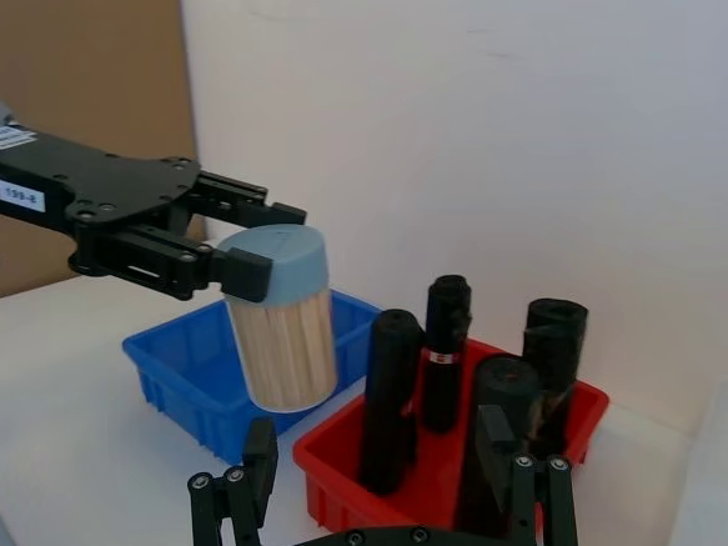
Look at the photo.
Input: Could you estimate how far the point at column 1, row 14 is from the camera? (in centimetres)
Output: The camera is 64.6 centimetres from the point at column 1, row 14.
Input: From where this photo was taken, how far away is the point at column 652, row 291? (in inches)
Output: Approximately 19.0 inches.
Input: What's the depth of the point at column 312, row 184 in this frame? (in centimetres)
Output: About 74.7 centimetres from the camera.
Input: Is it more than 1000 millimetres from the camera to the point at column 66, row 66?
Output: Nope
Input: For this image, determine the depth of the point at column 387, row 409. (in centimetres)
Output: The point at column 387, row 409 sits about 38.0 centimetres away.
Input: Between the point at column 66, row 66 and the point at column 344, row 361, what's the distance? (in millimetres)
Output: roughly 607 millimetres
